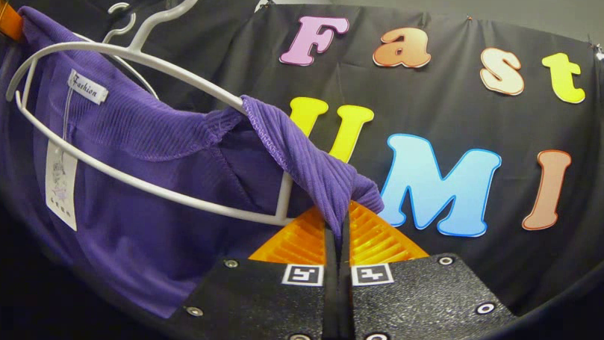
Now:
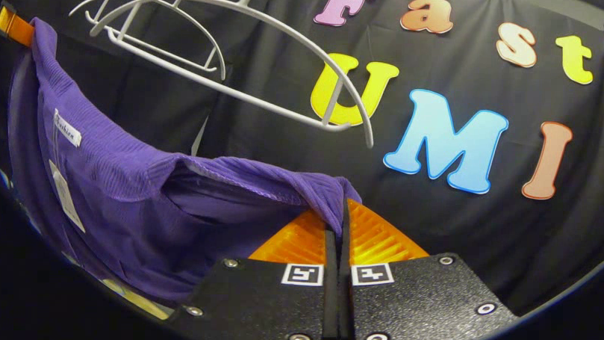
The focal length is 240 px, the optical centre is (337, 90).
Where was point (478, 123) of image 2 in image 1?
[468, 164]
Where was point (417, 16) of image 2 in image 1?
[391, 50]
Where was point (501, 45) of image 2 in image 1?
[485, 75]
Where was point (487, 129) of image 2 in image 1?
[479, 169]
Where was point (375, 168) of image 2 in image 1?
hidden
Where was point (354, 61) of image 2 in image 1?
[323, 105]
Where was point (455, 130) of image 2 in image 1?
[442, 175]
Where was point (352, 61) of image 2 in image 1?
[322, 105]
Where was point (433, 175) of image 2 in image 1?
[421, 225]
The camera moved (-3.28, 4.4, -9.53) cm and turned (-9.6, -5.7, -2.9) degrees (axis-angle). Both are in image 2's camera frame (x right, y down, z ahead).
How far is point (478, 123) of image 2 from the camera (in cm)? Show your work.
Same point in image 1: (468, 164)
Lens distortion: too large to triangulate
Depth ≈ 66.6 cm
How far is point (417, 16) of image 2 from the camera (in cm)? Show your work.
Same point in image 1: (391, 50)
Lens distortion: too large to triangulate
Depth ≈ 95.7 cm
